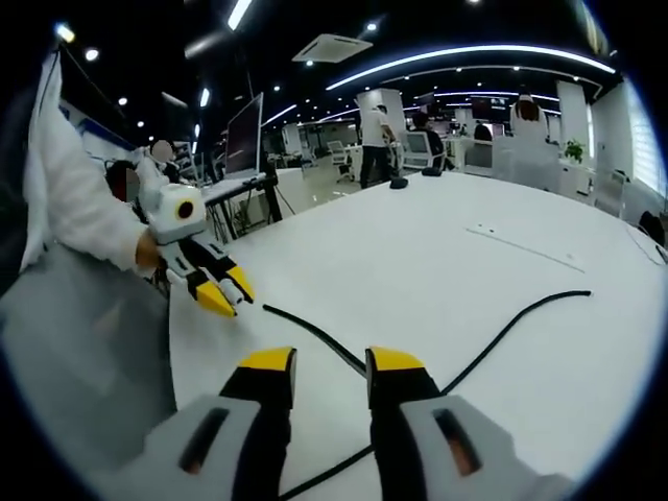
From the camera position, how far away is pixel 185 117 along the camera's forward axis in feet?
3.722

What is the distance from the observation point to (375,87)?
4874 millimetres

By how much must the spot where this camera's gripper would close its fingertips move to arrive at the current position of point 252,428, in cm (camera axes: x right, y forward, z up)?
(-2.8, -8.0, 1.1)

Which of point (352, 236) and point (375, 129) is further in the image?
point (375, 129)

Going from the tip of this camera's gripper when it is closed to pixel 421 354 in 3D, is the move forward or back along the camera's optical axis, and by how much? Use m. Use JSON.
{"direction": "forward", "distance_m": 0.071}

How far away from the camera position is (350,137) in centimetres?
563.0

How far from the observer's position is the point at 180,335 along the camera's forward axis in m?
0.267

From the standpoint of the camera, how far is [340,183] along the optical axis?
184.74 inches

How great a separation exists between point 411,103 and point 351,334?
7109 mm

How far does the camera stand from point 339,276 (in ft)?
1.144

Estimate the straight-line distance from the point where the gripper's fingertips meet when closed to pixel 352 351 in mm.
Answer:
105

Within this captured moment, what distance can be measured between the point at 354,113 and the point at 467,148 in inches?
187.75

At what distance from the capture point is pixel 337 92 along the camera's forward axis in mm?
4876

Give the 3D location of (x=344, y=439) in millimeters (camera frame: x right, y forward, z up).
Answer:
(9, 133, -155)

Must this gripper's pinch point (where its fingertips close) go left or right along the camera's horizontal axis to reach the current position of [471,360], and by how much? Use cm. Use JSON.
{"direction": "right", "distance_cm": 13.4}

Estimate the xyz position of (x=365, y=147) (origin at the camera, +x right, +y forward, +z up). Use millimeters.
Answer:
(557, 3533, 1833)

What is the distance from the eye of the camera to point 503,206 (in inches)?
19.39

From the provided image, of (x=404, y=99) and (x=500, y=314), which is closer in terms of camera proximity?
(x=500, y=314)

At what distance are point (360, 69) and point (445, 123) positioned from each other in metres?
2.837

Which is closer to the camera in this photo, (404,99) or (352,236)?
(352,236)

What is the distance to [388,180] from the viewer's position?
3605 mm

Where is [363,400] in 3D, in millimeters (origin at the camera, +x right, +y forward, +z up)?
(27, 165, -134)

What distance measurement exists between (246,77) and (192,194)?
0.623 meters

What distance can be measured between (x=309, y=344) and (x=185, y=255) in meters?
0.190

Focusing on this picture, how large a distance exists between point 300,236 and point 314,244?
0.244ft

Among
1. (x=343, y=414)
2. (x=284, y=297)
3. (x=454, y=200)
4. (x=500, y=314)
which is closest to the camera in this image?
(x=343, y=414)

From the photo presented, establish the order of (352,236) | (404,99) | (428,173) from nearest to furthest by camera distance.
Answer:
(352,236), (428,173), (404,99)
